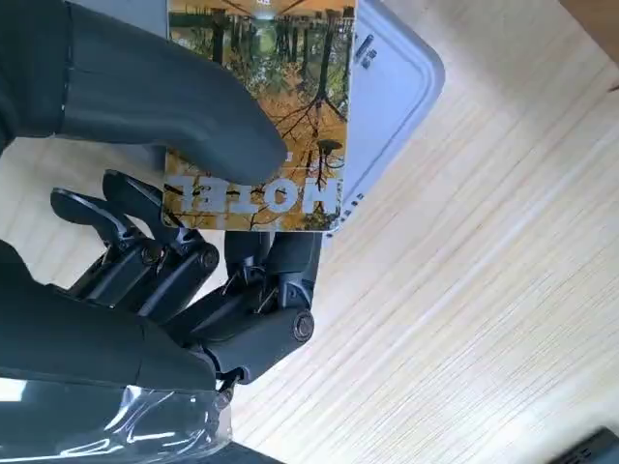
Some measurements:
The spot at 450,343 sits 9.5 inches from the camera.
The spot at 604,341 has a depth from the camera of 10.4 inches.
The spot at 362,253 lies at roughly 8.0 inches from the camera.
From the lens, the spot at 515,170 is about 7.9 inches away.
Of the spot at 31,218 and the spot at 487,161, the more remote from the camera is the spot at 487,161.
